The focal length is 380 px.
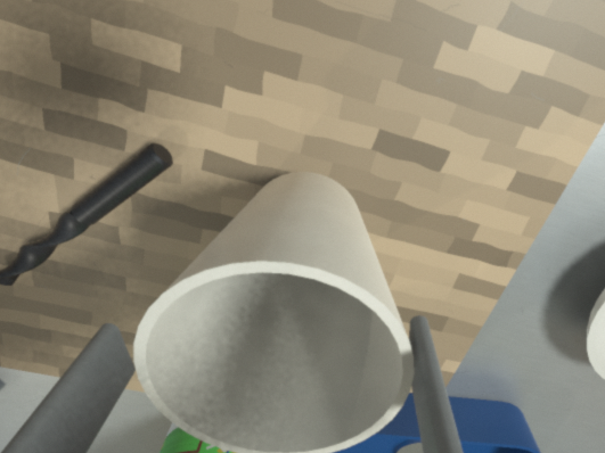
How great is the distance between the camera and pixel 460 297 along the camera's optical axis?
192 mm

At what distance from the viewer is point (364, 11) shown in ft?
0.447

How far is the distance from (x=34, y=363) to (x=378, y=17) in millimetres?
258

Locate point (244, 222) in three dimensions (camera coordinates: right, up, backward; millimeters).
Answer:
(-16, 1, -117)

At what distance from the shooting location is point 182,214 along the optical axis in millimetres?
184

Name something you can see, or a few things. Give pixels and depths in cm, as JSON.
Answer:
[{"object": "cup", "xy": [279, 330], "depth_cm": 15.7}]

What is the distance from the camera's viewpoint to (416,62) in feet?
0.465

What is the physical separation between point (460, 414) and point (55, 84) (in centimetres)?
25.7

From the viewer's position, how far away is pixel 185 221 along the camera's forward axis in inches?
7.32

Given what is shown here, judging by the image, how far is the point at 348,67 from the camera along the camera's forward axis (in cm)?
14.6

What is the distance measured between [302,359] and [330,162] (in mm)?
81

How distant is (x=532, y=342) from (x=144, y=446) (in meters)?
0.258

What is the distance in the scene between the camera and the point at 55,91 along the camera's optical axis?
0.163 metres

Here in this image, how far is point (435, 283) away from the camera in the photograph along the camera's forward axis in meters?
0.189

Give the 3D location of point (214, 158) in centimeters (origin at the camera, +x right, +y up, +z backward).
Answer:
(-3.6, 2.9, -17.0)
